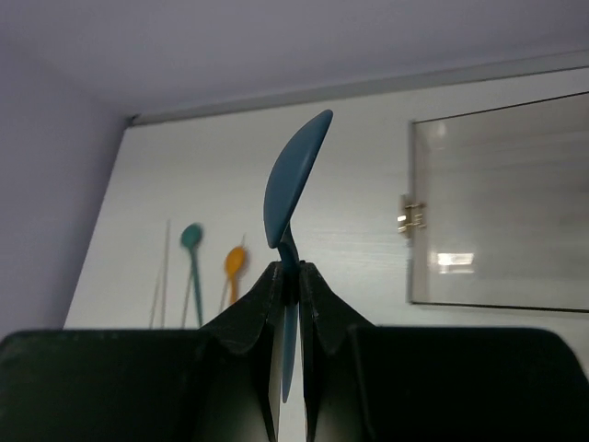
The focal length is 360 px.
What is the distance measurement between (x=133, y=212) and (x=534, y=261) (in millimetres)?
635

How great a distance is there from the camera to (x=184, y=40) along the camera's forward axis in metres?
0.527

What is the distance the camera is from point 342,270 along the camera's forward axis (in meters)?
0.459

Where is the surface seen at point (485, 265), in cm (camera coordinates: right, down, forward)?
(20.8, 4.9, 38.6)

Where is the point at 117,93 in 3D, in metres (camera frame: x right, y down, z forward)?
(-0.348, -0.252, 0.719)

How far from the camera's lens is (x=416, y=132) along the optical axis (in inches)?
18.50

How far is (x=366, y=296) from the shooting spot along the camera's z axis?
434mm

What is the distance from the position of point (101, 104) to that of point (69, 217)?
250mm

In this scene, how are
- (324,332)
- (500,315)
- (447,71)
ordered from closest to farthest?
(324,332)
(500,315)
(447,71)

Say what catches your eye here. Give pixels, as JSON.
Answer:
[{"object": "blue spoon", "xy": [294, 179]}]

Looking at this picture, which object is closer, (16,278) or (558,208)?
(558,208)

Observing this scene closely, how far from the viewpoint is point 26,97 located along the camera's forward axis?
0.645 metres

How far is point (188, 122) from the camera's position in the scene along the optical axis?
692 mm

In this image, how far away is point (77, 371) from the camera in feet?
0.105

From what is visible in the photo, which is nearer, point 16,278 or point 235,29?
point 235,29

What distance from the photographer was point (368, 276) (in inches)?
17.37

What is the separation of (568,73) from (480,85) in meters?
0.088

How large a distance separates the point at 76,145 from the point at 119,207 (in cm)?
15.8
